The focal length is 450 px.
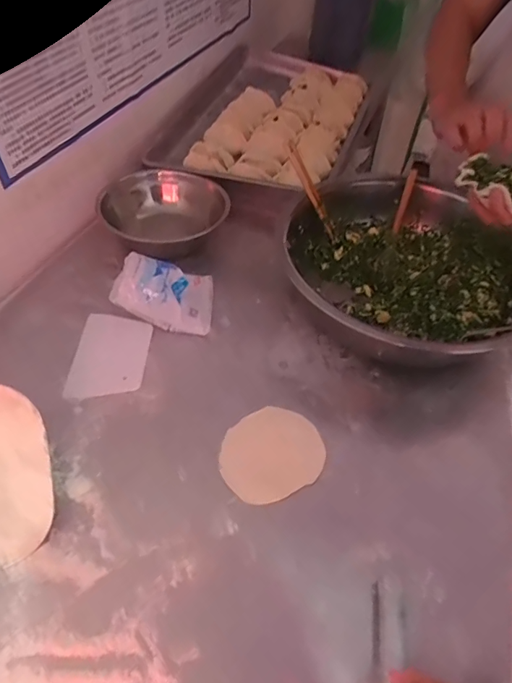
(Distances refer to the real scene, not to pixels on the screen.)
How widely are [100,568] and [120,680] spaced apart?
0.338ft

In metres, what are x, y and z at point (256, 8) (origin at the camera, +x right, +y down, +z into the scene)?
(0.001, -0.899, 1.215)

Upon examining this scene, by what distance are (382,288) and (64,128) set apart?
59.5cm

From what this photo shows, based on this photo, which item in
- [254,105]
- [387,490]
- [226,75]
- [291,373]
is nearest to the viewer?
[387,490]

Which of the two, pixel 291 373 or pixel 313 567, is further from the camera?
pixel 291 373

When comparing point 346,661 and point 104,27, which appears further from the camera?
point 104,27

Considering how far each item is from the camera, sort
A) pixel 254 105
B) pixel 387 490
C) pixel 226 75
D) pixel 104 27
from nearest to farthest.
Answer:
1. pixel 387 490
2. pixel 104 27
3. pixel 254 105
4. pixel 226 75

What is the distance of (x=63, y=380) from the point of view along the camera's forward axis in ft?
2.052

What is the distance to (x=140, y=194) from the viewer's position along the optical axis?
0.838 metres

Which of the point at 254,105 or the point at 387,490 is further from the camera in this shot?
the point at 254,105

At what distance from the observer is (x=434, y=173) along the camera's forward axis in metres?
0.830

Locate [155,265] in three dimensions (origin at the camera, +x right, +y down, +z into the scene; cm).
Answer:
(-14.7, -11.2, 65.9)

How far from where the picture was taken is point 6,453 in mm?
522

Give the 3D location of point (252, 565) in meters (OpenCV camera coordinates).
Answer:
(-0.004, 0.243, 0.488)

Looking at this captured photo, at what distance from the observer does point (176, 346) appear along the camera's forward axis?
68.0 centimetres

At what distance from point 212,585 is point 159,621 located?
0.061 meters

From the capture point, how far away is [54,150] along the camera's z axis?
2.447 ft

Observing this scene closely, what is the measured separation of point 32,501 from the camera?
1.629 ft

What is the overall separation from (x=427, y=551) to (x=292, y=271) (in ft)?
1.256

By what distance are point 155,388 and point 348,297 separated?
0.361 meters

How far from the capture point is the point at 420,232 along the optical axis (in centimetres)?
83.5

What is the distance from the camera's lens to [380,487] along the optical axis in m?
0.560

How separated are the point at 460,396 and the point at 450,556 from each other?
0.687 feet
